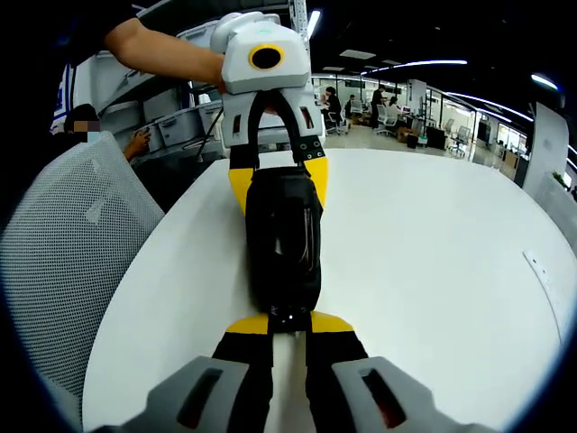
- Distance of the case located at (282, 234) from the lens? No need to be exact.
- 11 cm
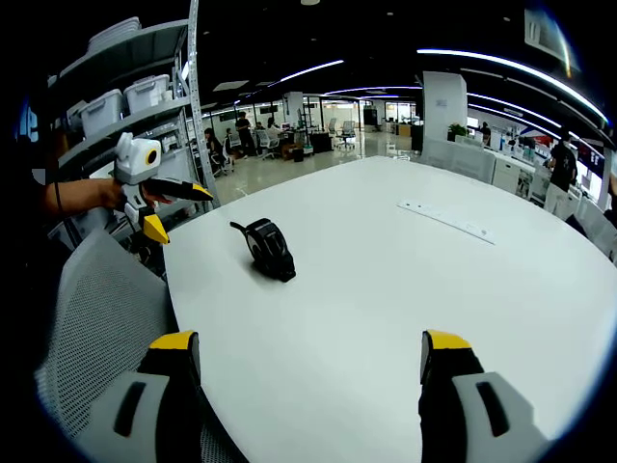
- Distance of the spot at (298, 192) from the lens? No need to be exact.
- 67 cm
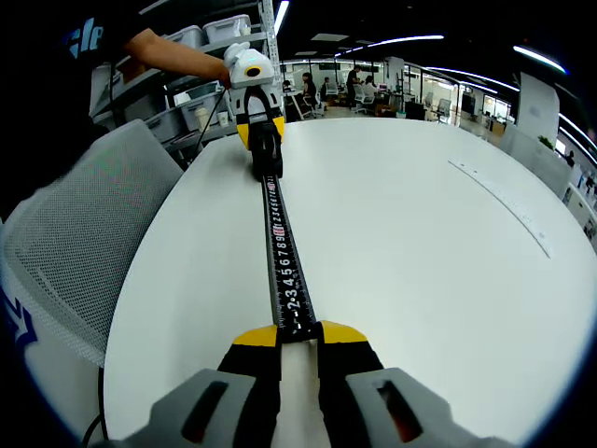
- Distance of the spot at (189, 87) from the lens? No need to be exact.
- 167 cm
